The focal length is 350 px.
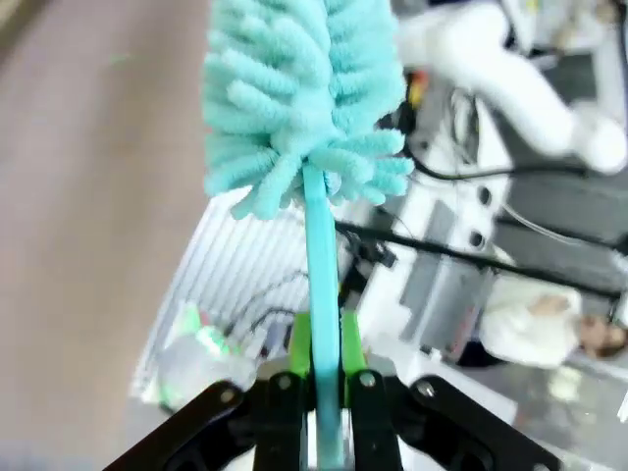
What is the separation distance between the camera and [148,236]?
1.600 ft

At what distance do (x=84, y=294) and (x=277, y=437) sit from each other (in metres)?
0.482

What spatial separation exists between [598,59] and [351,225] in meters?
0.655

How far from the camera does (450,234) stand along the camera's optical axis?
117.7 cm

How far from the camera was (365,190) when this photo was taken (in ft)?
0.468

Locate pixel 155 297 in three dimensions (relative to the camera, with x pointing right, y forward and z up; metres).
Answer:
(-0.260, 0.515, -0.073)

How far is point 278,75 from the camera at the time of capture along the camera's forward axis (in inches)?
4.59

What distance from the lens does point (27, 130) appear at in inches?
12.97

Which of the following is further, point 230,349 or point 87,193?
point 230,349

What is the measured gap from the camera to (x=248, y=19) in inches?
4.44

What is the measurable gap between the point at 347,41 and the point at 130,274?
1.560 feet

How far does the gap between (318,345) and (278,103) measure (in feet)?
0.281

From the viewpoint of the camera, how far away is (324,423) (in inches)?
4.38

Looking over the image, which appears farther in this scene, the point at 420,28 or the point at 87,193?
the point at 420,28

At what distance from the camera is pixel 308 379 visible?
11.0 centimetres

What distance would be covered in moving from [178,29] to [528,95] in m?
0.641

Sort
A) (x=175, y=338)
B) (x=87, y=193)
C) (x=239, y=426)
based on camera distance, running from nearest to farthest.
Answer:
(x=239, y=426) < (x=87, y=193) < (x=175, y=338)

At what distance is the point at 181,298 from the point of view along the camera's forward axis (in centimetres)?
55.7

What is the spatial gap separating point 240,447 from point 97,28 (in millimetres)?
530

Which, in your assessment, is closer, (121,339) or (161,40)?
(161,40)

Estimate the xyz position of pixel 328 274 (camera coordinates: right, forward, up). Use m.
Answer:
(0.003, 0.119, -0.008)

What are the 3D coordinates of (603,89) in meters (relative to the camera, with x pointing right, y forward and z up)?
(0.574, 0.497, 0.328)

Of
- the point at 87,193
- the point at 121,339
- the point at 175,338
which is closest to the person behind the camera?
the point at 87,193
